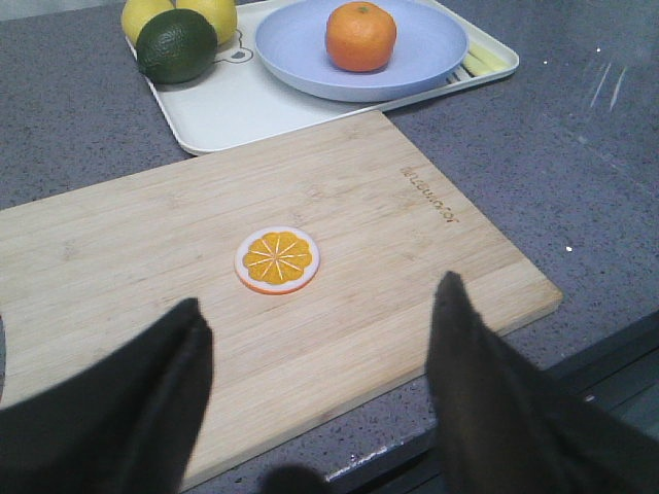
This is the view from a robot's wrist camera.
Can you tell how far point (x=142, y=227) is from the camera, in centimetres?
36.2
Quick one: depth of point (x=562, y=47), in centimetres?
59.2
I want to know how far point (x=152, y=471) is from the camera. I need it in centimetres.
8.4
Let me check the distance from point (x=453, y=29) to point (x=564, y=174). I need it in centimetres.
22.1
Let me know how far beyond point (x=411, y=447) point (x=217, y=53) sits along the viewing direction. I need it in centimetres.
28.8
